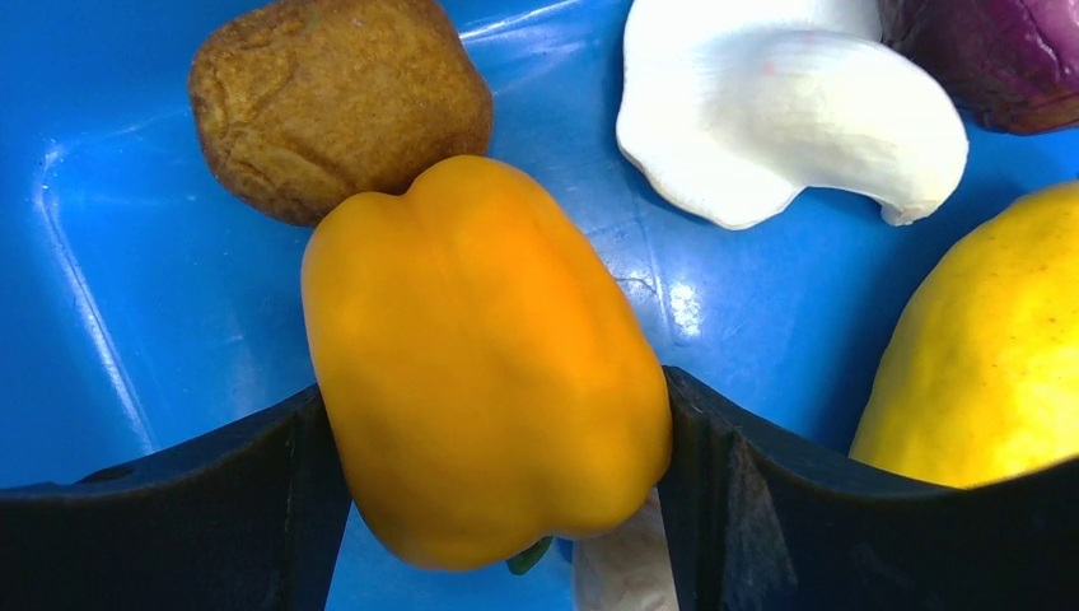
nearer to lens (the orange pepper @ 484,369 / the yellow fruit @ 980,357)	orange pepper
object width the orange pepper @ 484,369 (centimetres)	6.2
